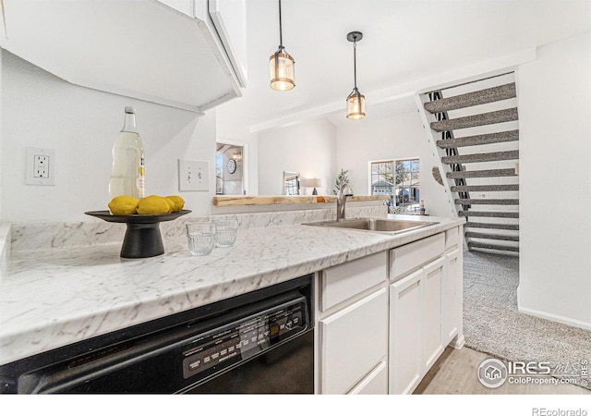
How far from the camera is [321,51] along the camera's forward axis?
117 inches

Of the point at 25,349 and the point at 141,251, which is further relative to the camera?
the point at 141,251

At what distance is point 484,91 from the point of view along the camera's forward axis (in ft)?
9.24

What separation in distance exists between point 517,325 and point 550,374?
27.6 inches

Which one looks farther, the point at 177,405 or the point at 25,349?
the point at 177,405

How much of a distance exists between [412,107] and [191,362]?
6.73m

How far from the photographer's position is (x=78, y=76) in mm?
860

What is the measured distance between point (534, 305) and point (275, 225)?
2.51m

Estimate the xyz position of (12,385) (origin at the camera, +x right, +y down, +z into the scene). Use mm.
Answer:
(-368, 230, 350)

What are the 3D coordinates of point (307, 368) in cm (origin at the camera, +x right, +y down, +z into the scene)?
(3, 44, 73)

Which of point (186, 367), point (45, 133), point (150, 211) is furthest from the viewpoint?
point (45, 133)

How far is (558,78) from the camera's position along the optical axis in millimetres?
2230

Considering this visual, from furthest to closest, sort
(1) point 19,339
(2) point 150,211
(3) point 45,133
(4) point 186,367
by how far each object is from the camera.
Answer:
(3) point 45,133, (2) point 150,211, (4) point 186,367, (1) point 19,339

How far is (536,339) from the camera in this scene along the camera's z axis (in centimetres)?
196

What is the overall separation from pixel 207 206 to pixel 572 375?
2.27 meters

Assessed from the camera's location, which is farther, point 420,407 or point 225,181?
point 225,181

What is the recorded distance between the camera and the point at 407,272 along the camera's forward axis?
1.17 metres

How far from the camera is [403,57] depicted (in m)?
2.99

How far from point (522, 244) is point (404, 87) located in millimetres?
2344

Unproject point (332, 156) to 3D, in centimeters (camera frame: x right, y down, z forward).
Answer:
(107, -147, 772)

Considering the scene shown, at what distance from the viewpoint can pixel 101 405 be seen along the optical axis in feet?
1.30

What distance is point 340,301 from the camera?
2.69 ft

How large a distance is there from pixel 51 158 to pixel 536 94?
3.31 meters
